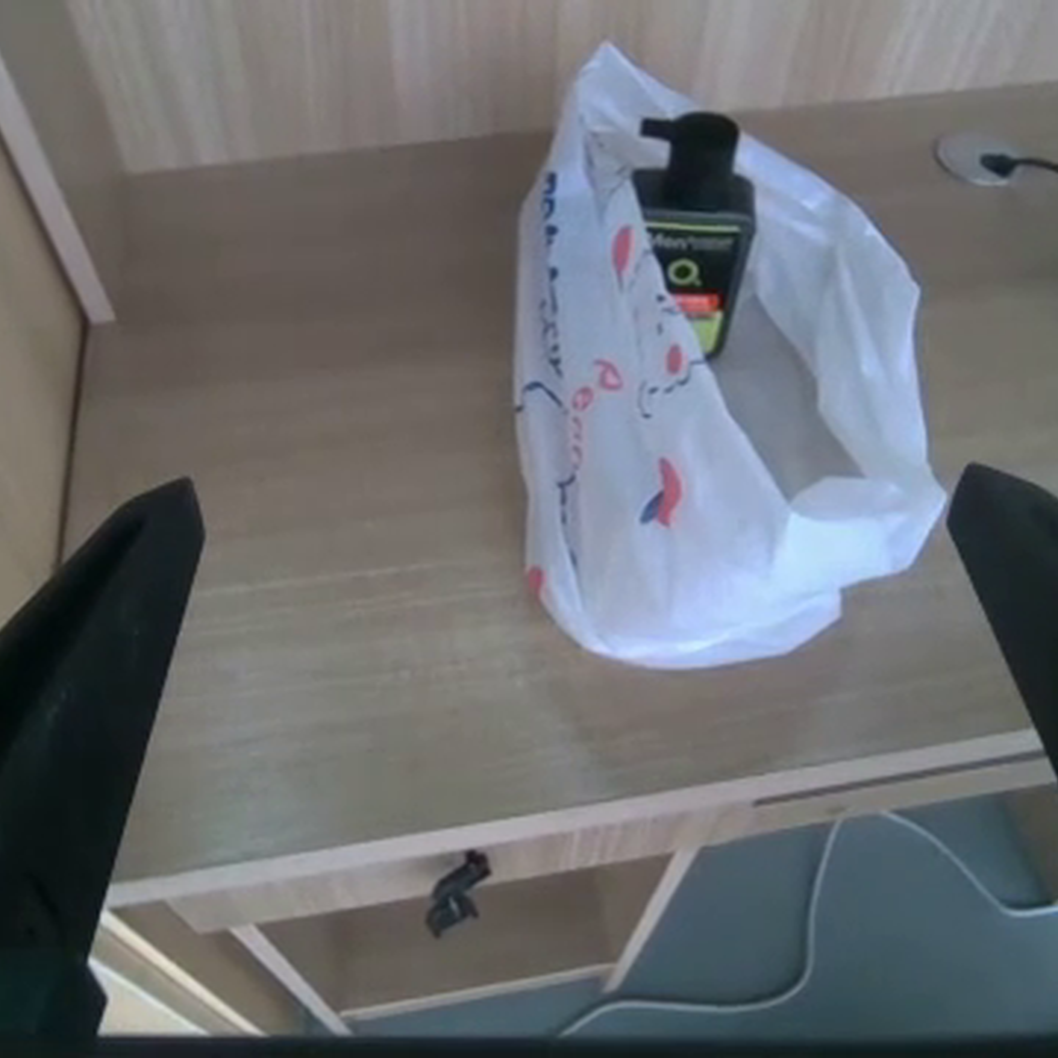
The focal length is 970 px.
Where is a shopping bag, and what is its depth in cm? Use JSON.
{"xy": [718, 471], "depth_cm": 34.3}
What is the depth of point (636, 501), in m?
0.37
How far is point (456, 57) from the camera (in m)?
0.62
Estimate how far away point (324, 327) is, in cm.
56.3
